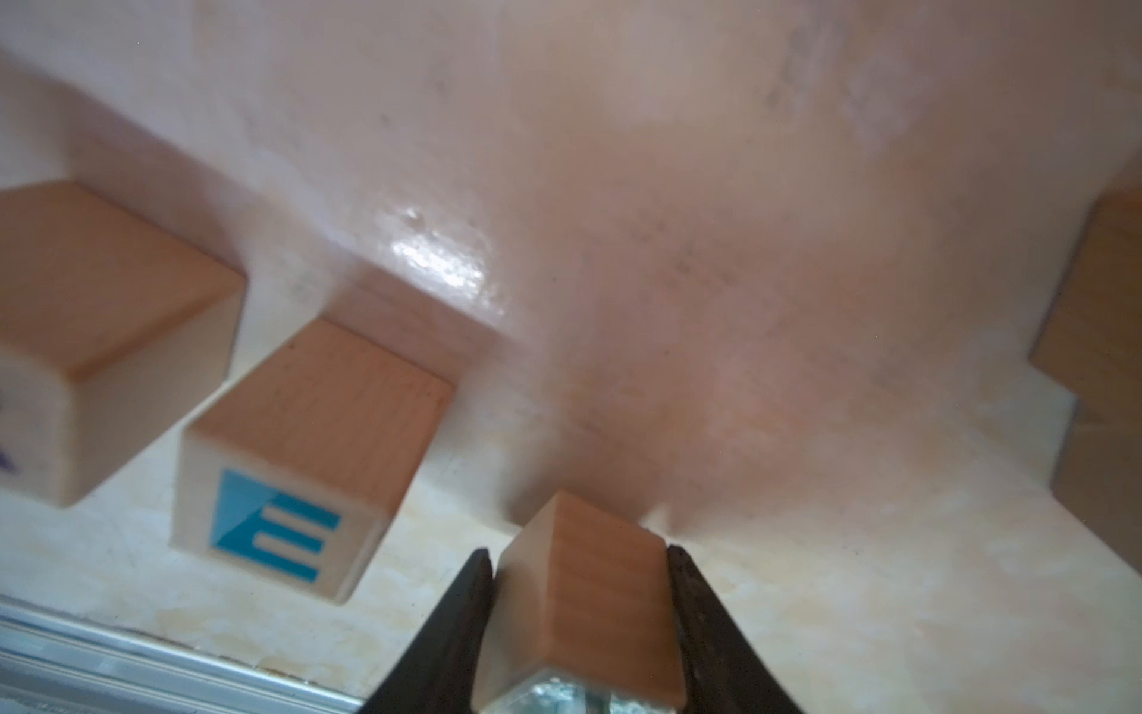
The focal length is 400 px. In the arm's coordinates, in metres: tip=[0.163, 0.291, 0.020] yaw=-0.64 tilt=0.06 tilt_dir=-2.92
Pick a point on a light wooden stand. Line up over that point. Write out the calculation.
Light wooden stand: pixel (303, 454)
Spot straight below the gripper: (576, 533)
Error right in the image ≈ -0.039 m
Error up in the image ≈ 0.049 m
Image right, in the arm's axes = (cos(yaw), sin(yaw)) = (cos(-0.64), sin(-0.64)) = (0.802, -0.597)
Image up, in the arm's axes = (-sin(yaw), cos(yaw)) = (0.597, 0.802)
Move = error right · image right + error up · image up = -0.039 · (0.802, -0.597) + 0.049 · (0.597, 0.802) = (-0.002, 0.063) m
Target = tip + move = (0.163, 0.291) + (-0.002, 0.063) = (0.161, 0.354) m
Length of the move = √((-0.002)² + 0.063²) = 0.063 m
Lined up already (within 0.02 m)? 0.063 ≥ 0.02, so no
